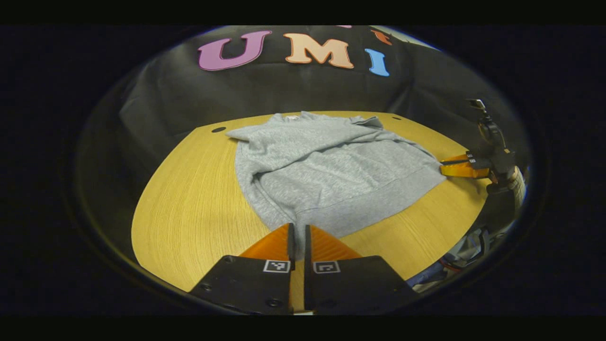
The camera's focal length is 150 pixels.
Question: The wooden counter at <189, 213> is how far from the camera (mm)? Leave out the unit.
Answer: 158

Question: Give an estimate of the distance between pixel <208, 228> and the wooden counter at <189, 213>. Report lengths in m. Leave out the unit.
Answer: 0.046

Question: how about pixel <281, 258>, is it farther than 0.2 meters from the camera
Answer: No

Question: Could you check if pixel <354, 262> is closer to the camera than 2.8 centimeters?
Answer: No

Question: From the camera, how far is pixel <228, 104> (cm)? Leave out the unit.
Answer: 51.4

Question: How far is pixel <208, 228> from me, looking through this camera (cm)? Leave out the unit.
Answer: 14.3

